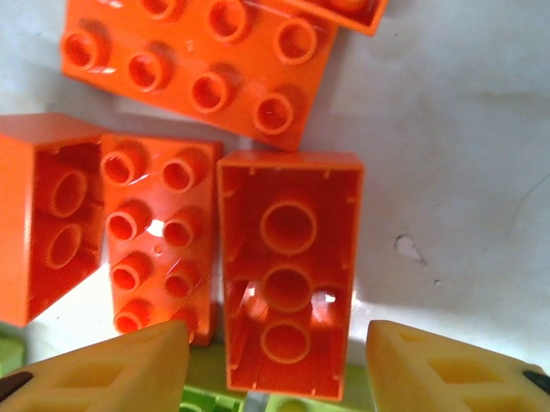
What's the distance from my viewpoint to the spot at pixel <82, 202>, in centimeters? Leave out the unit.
10

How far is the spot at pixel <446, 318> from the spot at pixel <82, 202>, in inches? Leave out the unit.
4

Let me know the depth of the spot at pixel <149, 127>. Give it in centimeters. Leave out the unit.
10

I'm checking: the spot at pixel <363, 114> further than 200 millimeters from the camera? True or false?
False.

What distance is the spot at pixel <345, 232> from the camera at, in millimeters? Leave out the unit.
79

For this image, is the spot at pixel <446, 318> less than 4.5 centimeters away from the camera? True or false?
False.

